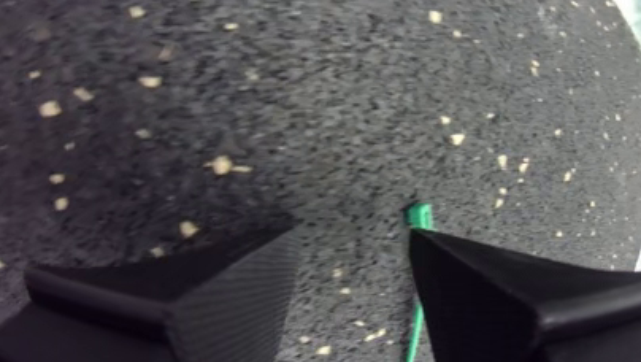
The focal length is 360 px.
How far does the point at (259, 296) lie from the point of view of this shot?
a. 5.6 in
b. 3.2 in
b
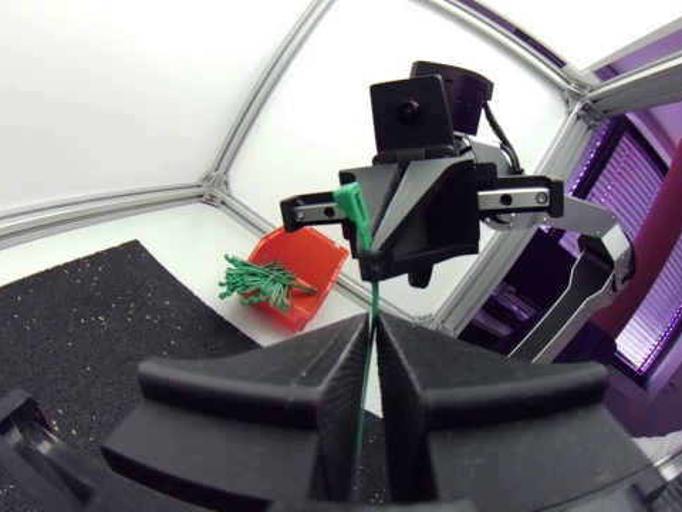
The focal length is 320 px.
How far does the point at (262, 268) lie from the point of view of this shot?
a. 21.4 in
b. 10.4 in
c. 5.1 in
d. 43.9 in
a
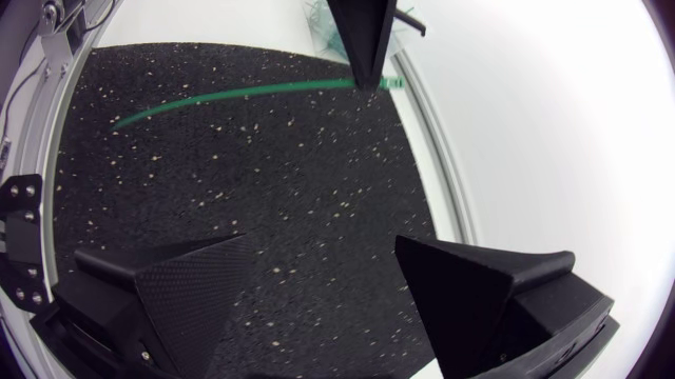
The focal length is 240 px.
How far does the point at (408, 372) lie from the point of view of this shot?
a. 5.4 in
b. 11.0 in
b
